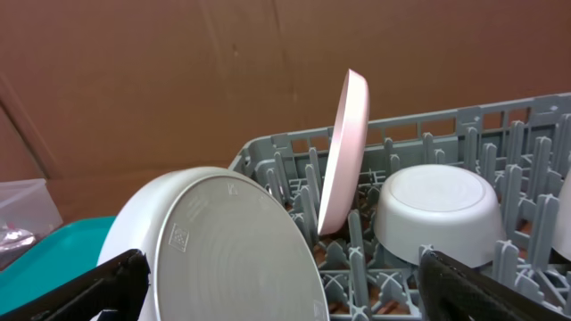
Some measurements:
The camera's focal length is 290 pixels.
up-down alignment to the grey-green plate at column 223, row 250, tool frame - Down: 5.7 cm
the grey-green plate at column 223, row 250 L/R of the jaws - Left
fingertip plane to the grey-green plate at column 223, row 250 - 7.0 cm
